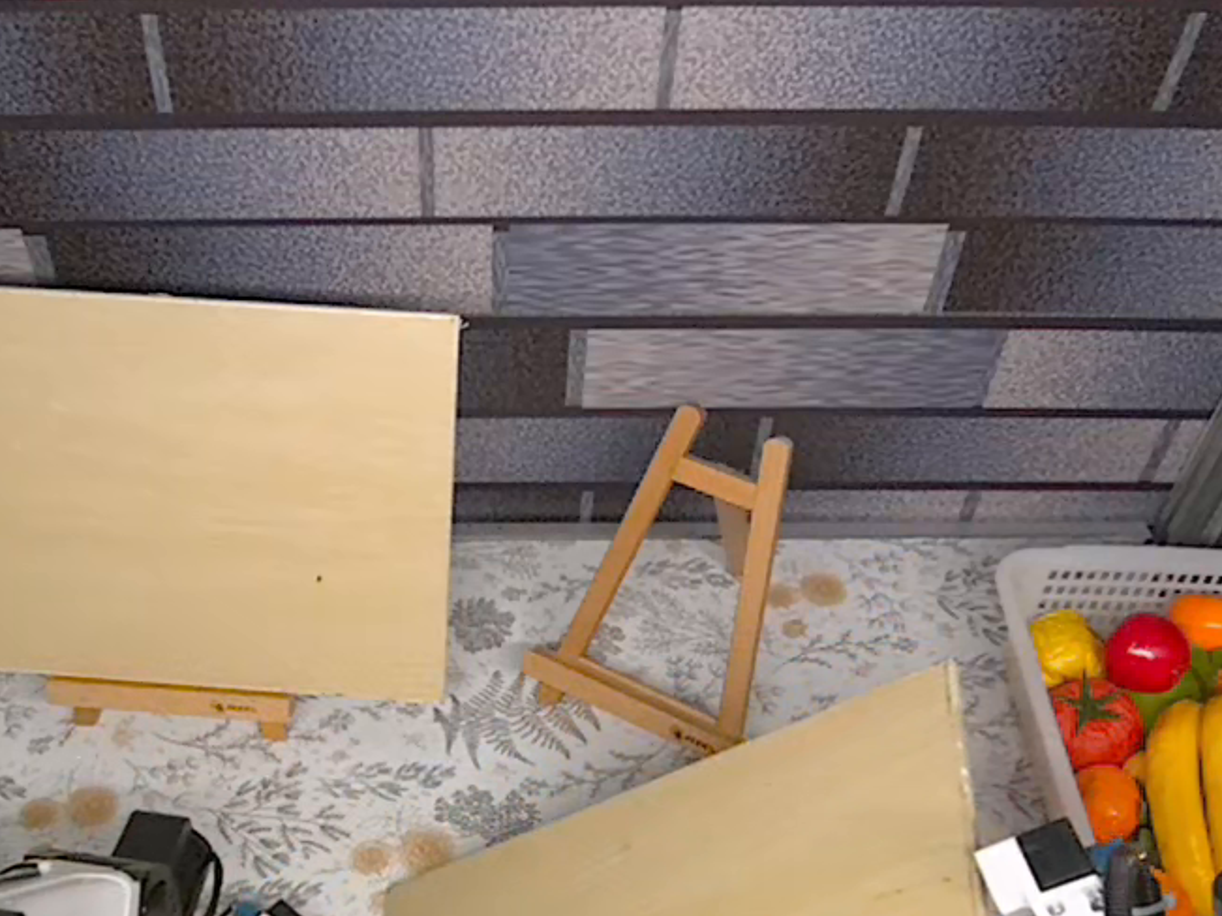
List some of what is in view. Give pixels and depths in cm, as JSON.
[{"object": "red toy apple", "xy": [1147, 654], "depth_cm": 101.9}, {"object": "yellow toy lemon", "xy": [1067, 648], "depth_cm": 105.0}]
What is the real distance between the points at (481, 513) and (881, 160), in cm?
45.7
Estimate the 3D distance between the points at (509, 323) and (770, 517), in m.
0.289
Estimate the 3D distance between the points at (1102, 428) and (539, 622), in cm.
52.7
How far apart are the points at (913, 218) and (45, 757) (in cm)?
79.7
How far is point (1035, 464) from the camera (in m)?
1.227
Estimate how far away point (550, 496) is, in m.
1.255
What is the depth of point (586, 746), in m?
1.090
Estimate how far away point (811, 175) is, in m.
1.019
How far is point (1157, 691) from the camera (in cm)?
102.6
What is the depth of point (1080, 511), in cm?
127.1
